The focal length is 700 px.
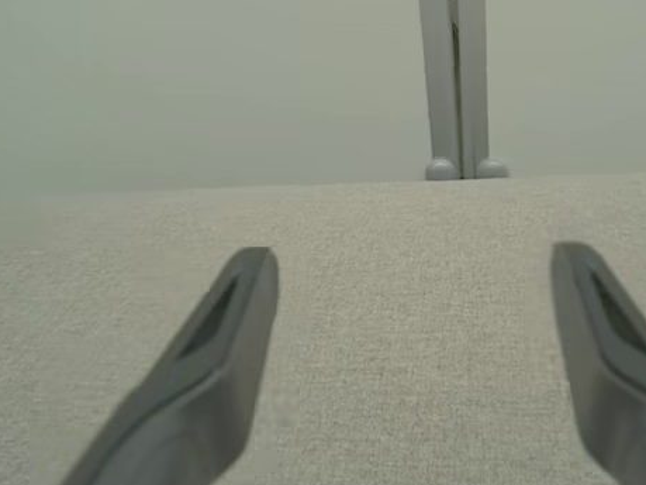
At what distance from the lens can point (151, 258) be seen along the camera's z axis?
465mm

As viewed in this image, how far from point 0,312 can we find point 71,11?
1.883ft

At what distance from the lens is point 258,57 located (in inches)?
34.06

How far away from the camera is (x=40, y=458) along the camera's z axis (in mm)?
324

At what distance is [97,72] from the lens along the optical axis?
92.2cm

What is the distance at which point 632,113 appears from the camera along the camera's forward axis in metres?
0.786

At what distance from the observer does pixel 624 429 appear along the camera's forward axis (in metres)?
0.079

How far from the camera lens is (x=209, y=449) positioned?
8.6cm

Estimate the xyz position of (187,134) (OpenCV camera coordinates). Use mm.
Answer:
(-177, -144, 940)

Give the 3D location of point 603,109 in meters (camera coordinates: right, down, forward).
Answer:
(0.333, -0.158, 0.792)

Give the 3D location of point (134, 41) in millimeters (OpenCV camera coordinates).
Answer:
(-236, -253, 888)

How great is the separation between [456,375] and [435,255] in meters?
0.109

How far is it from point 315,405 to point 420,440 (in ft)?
0.173

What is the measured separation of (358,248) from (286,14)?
0.484 meters

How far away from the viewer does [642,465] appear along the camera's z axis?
7.3 centimetres

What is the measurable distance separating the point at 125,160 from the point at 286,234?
0.576 m

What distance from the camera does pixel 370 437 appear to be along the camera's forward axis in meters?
0.302

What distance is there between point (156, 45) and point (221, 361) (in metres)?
0.862
